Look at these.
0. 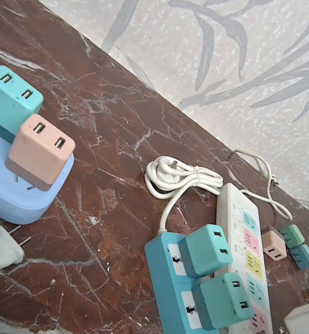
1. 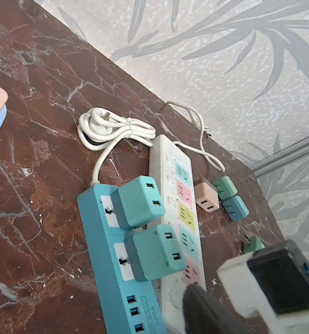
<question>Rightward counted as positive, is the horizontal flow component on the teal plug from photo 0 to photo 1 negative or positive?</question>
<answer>negative</answer>
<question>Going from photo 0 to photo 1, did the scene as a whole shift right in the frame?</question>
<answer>no</answer>
